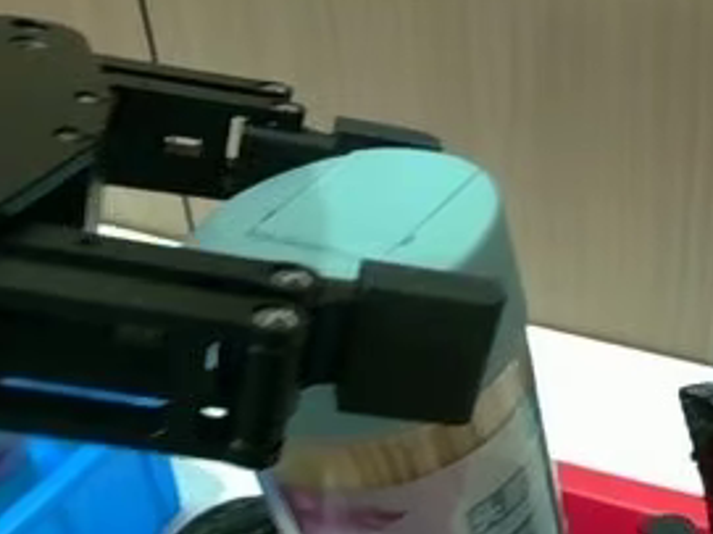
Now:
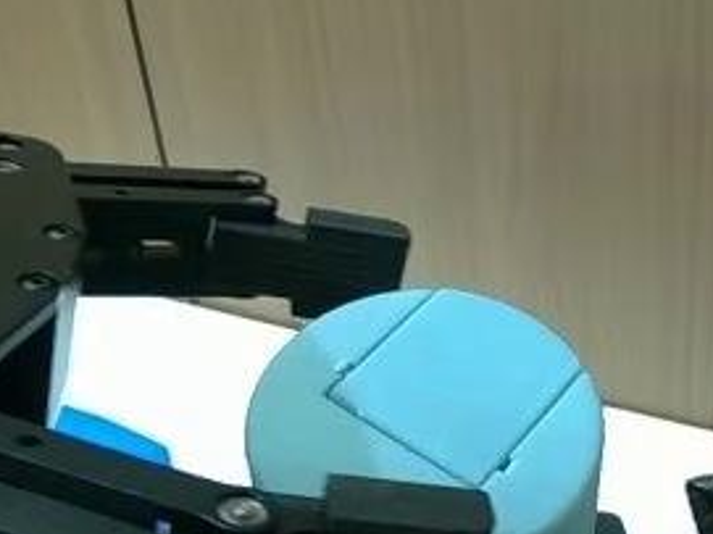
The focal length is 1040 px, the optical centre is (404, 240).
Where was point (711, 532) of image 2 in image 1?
[703, 437]
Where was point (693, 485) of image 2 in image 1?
[685, 392]
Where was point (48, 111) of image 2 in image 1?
hidden
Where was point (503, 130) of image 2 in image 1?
[502, 65]
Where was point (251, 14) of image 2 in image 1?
out of view
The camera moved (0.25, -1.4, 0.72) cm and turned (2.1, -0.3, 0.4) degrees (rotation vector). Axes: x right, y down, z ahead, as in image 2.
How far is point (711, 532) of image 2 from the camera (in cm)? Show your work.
In image 1: (703, 437)
Lens distortion: small
Corrected for the turn = (703, 437) rotated by (-2.1, 0.3, -0.4) degrees = (713, 475)
Shift in y = 475 − 532 = -57 px
Pixels from centre = 475 − 240 = 235 px
Depth = (focal length × move down − pixels from centre × move ahead) ÷ shift = (1040 × (-1.4) − 235 × 0.72) ÷ (-57) = (-1456 − 169.2) ÷ (-57) = -1625.2 ÷ (-57) = 28.5 cm
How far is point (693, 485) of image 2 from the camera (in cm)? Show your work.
In image 1: (685, 392)
Lens distortion: small
Corrected for the turn = (685, 392) rotated by (-2.1, 0.3, -0.4) degrees = (694, 429)
Shift in y = 429 − 485 = -56 px
Pixels from centre = 429 − 240 = 189 px
Depth = (focal length × move down − pixels from centre × move ahead) ÷ shift = (1040 × (-1.4) − 189 × 0.72) ÷ (-56) = (-1456 − 136.08) ÷ (-56) = -1592.08 ÷ (-56) = 28.4 cm
